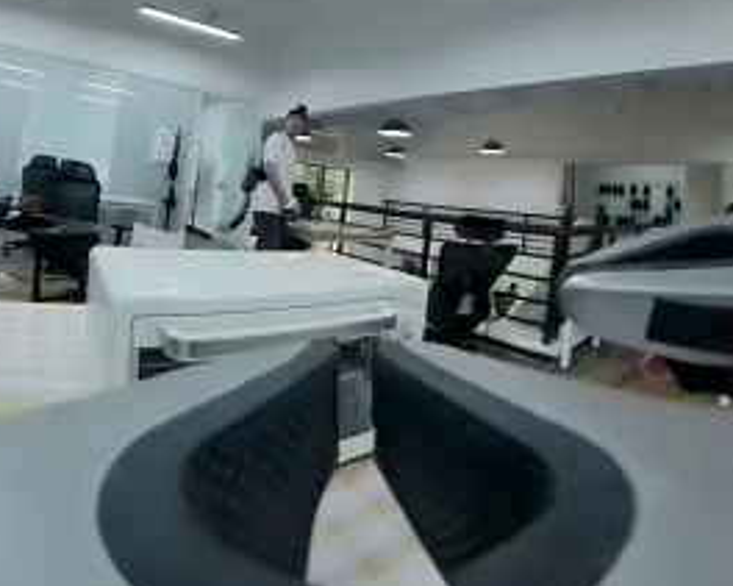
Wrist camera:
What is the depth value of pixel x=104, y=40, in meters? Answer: Approx. 3.930 meters
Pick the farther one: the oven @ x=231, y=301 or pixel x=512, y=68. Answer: Pixel x=512, y=68
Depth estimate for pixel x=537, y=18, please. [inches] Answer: Approx. 108.4 inches
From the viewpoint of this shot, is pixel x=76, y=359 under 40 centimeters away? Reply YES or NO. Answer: NO
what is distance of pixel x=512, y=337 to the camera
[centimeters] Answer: Approx. 342.2 centimeters
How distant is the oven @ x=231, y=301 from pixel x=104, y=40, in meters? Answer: Approx. 5.497 meters
